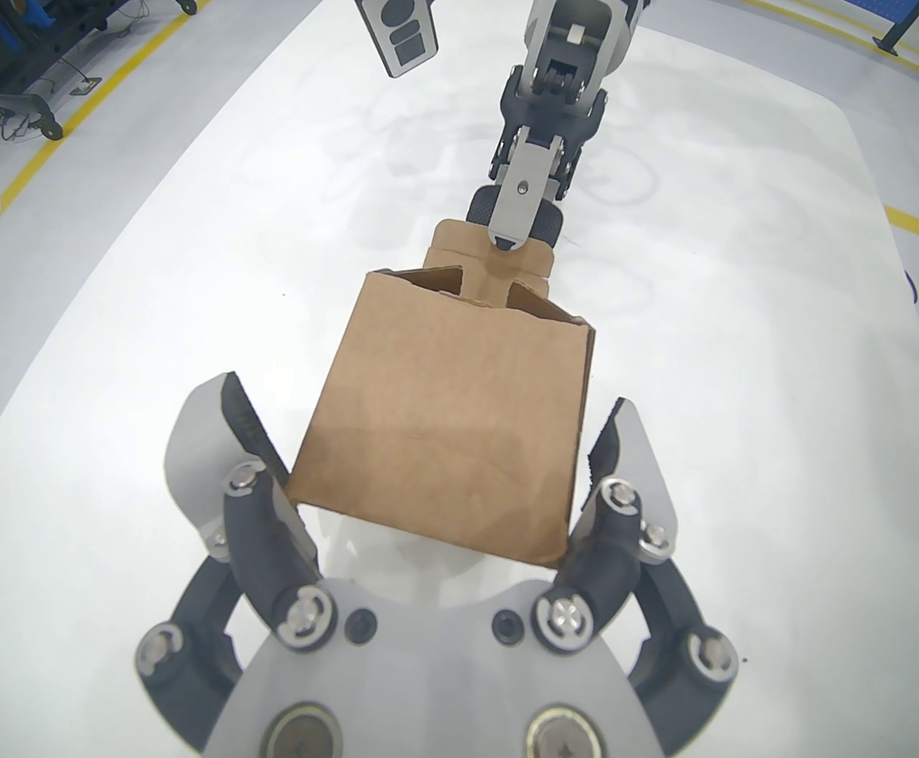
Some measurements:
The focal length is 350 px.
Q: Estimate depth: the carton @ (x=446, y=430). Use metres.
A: 0.10
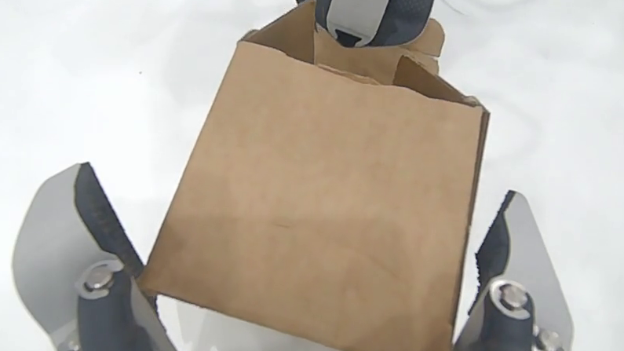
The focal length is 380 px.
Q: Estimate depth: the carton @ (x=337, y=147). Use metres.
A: 0.10
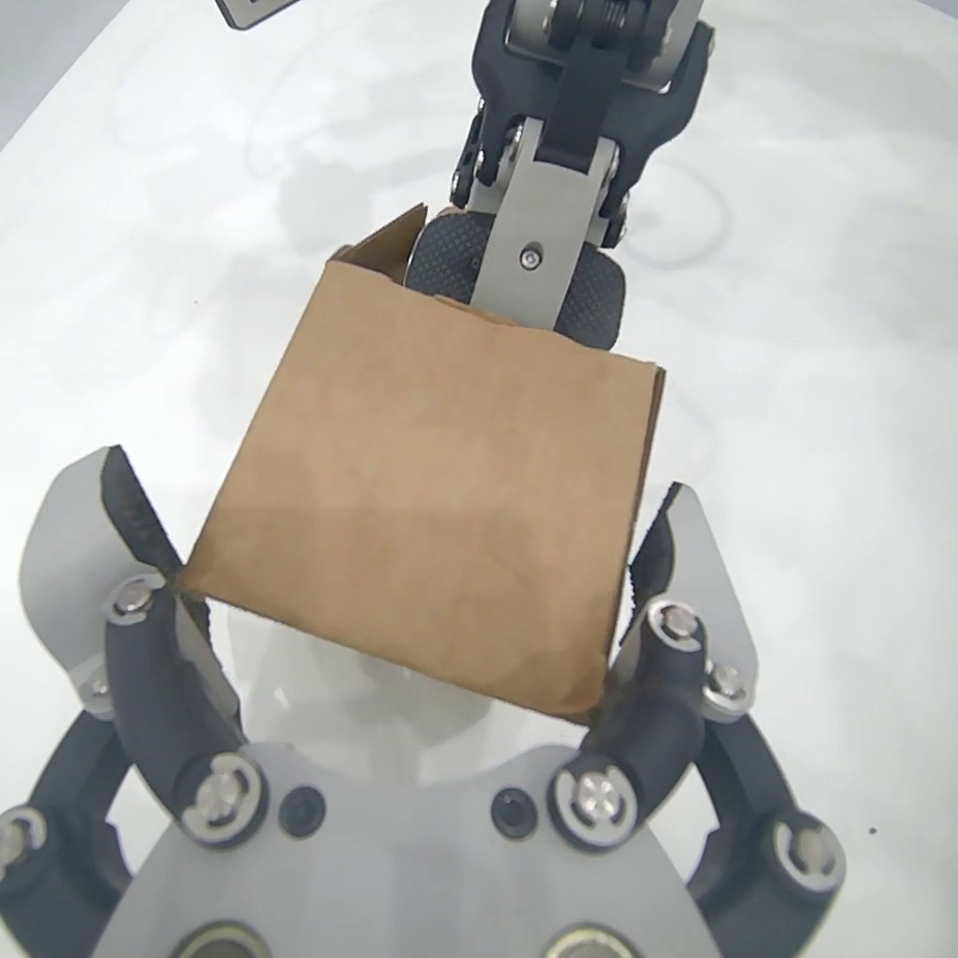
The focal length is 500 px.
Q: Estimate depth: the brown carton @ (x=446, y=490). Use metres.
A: 0.10
